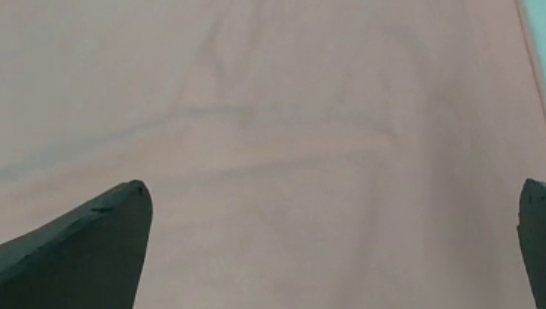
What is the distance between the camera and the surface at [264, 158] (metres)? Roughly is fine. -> 0.32 m
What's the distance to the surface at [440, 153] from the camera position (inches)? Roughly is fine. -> 11 in
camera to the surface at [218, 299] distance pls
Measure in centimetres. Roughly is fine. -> 31 cm
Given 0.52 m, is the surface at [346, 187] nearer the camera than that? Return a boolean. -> True
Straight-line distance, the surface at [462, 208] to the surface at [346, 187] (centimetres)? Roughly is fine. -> 6 cm
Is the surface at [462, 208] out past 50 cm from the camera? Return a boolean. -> False
